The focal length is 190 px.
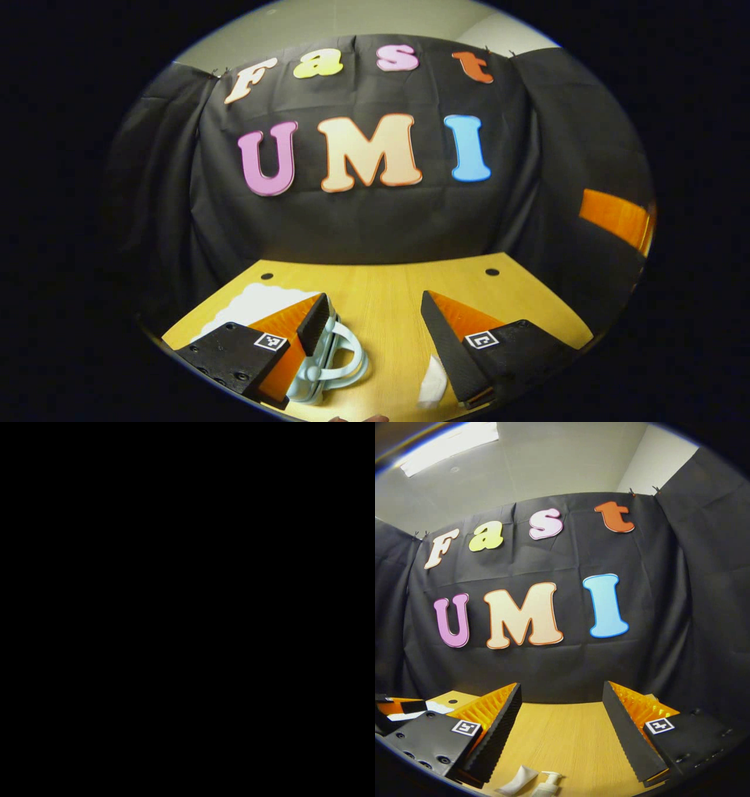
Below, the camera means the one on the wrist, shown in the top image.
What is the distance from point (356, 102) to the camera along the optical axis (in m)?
0.558

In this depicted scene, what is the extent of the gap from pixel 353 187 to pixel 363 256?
1.008 feet

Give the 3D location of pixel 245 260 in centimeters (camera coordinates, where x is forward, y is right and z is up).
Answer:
(76.8, -66.2, -26.9)

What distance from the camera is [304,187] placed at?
2.085 ft

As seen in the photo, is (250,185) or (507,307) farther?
(250,185)

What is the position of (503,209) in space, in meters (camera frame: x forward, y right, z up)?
(0.632, 0.521, 0.022)

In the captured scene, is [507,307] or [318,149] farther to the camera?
[318,149]

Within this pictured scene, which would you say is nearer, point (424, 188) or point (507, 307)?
point (507, 307)

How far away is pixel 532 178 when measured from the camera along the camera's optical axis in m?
0.571

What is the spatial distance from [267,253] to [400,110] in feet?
2.858

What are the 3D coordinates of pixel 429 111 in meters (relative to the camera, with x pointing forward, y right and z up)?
(0.554, 0.197, 0.418)

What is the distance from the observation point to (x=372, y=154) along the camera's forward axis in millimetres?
598

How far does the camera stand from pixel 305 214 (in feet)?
2.192

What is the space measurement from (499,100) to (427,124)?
1.412ft

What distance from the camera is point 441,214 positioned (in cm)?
64.9

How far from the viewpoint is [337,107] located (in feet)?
1.835

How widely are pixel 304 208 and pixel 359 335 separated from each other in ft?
1.686

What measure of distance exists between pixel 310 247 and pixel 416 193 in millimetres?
470

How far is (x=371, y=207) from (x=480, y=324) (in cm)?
58.1

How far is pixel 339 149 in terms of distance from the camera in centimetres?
59.5

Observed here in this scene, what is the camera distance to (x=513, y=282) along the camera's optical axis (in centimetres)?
47.3
